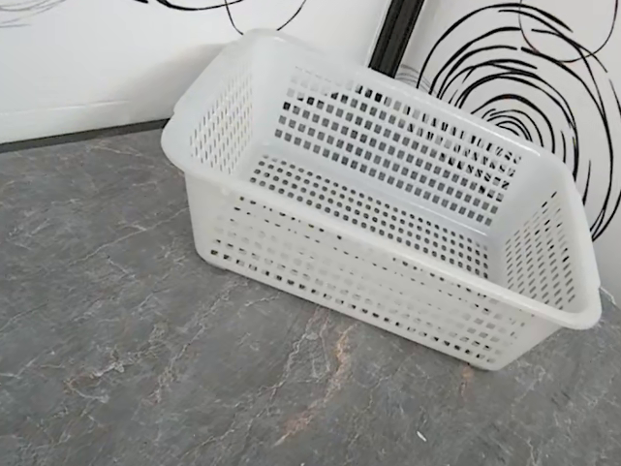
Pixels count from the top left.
For the basket @ (358, 196), the width is 14 in.
Measured from the camera, the basket @ (358, 196) is 27 in away.
